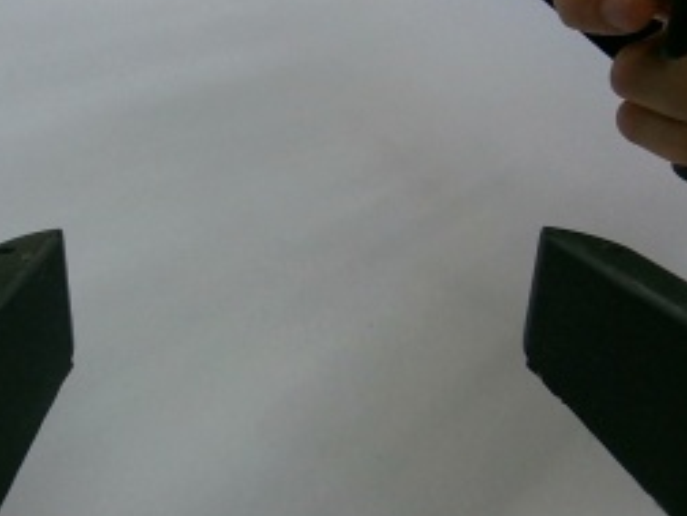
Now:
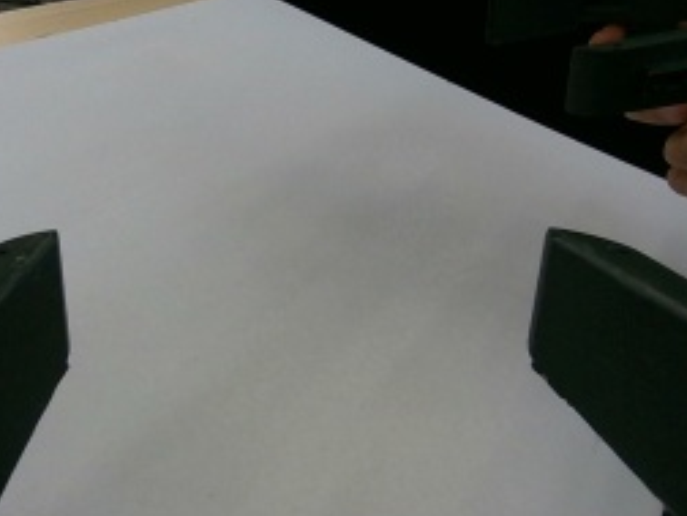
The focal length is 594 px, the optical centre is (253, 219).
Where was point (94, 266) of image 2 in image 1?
[283, 208]
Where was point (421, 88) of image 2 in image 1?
[598, 75]
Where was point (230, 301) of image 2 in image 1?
[402, 273]
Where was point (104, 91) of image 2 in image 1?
[294, 13]
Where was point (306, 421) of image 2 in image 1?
[462, 409]
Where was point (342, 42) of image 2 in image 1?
[524, 1]
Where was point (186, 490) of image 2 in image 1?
[358, 448]
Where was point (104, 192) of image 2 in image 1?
[294, 130]
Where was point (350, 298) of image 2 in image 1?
[510, 296]
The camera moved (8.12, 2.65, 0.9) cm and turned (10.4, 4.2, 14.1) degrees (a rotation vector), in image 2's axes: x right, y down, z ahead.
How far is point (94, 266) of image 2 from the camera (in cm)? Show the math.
Match in image 1: (283, 208)
Lens distortion: small
Without the rotation = (283, 208) rotated by (-10.4, -4.2, -14.1) degrees = (250, 314)
Parallax in x = 250 - 94 = 156 px
Pixels from centre = 250 - 253 = -3 px
Depth = (focal length · move right - pixels from centre · move ahead) / parallax = (594 · 8.12 - (-3) · 0.9) / 156 = (4823.28 - (-2.7)) / 156 = 4825.98 / 156 = 30.9 cm
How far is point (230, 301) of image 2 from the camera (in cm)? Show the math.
Match in image 1: (402, 273)
Lens distortion: small
Without the rotation = (402, 273) rotated by (-10.4, -4.2, -14.1) degrees = (382, 348)
Parallax in x = 382 - 230 = 152 px
Pixels from centre = 382 - 253 = 129 px
Depth = (focal length · move right - pixels from centre · move ahead) / parallax = (594 · 8.12 - 129 · 0.9) / 152 = (4823.28 - 116.1) / 152 = 4707.18 / 152 = 31.0 cm
